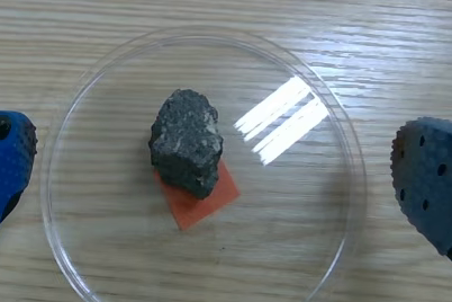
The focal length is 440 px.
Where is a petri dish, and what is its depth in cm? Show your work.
Position in the image: (218, 285)
Opposite edges: (67, 104), (340, 274)
Apparent size = sqrt((340 - 67)^2 + (274 - 104)^2) = 322 px
Actual size ≈ 9.9 cm
Distance from the camera = focal length * actual size / apparent size = 440 * 9.9 / 322 = 13.5 cm
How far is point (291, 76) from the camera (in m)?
0.14
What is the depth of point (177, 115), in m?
0.12
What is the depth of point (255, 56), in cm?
14.7
